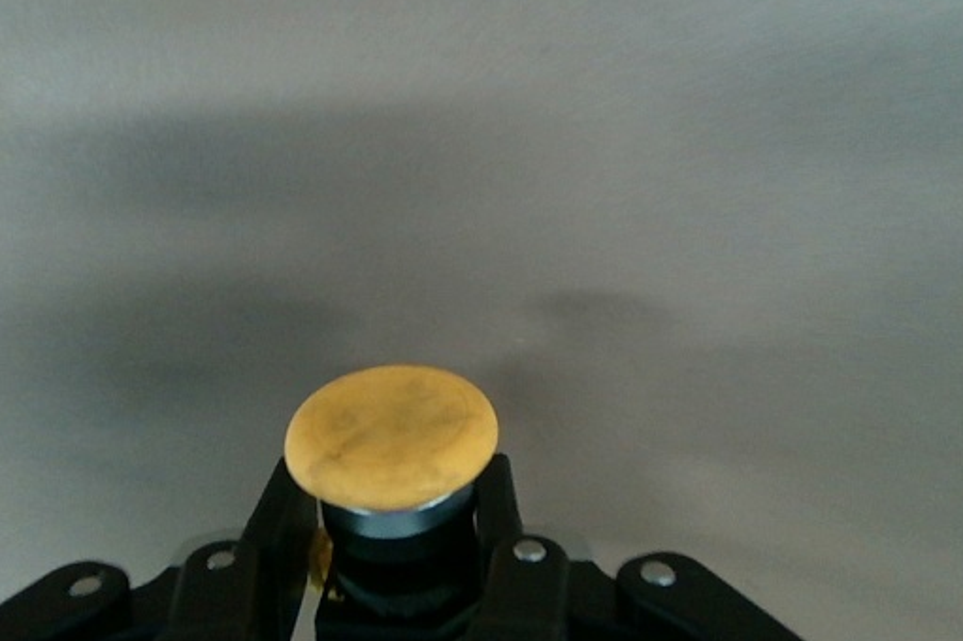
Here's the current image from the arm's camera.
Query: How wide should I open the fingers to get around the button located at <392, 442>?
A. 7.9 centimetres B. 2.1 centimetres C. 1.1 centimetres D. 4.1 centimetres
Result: D
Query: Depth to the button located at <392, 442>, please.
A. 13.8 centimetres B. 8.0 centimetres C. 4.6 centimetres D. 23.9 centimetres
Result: A
